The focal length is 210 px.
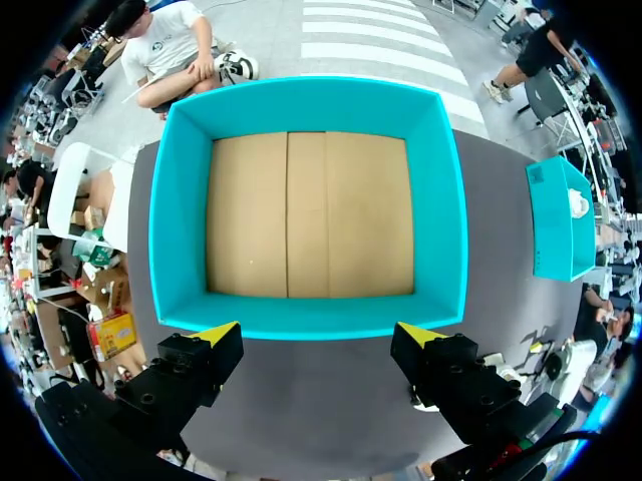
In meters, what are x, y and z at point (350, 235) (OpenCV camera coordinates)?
(0.050, -0.015, 0.335)

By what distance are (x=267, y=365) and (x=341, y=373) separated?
0.450 feet

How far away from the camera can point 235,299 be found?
1.016ft

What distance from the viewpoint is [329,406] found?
340mm

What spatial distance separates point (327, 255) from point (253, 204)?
0.15 metres

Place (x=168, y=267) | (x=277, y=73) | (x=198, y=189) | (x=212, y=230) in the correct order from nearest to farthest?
(x=168, y=267), (x=198, y=189), (x=212, y=230), (x=277, y=73)

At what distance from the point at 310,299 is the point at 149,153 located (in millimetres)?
471

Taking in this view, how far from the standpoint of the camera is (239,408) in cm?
33.8

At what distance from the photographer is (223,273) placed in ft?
1.09

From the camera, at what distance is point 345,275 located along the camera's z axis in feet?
1.10

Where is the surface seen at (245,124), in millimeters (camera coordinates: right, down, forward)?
(-121, -198, 292)

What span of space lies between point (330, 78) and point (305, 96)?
0.05 metres

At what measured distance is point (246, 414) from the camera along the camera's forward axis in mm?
338

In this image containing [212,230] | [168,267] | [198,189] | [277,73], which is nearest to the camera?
[168,267]

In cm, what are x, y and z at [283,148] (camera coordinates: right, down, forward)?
(-6.0, -16.4, 33.0)

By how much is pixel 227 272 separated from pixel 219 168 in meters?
0.18

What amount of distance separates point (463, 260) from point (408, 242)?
5.44 inches

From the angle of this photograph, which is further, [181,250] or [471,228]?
[471,228]

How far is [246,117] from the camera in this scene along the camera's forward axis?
272mm

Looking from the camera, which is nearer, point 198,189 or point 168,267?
point 168,267

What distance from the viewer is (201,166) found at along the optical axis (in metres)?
0.30

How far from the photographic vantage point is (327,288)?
0.34 m

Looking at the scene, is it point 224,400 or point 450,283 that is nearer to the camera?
point 450,283
